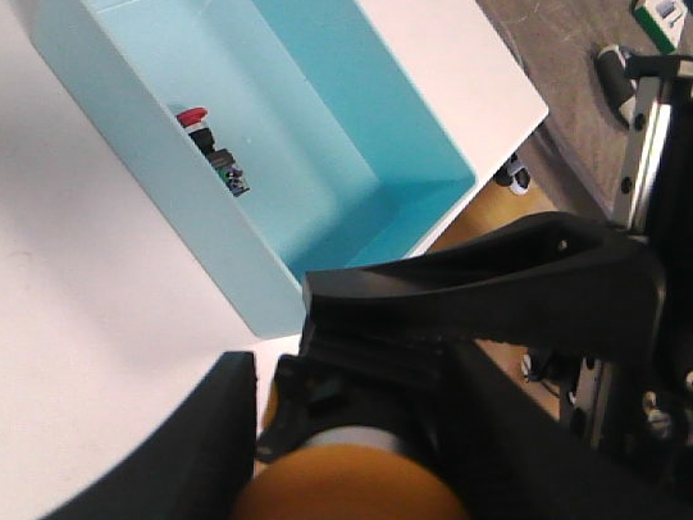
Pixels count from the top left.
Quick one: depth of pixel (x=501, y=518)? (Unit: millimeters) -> 82 mm
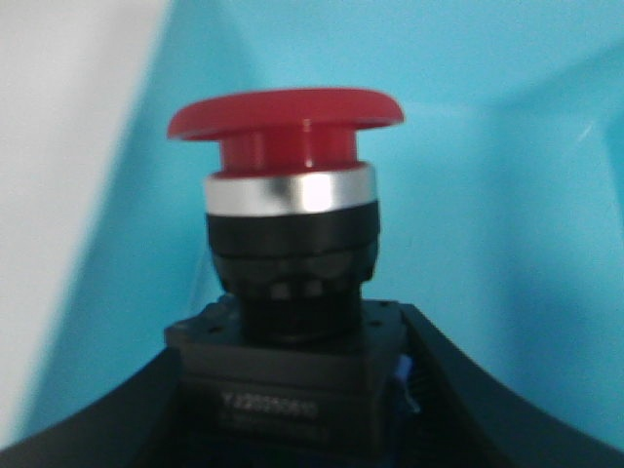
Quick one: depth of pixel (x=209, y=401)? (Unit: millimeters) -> 76 mm
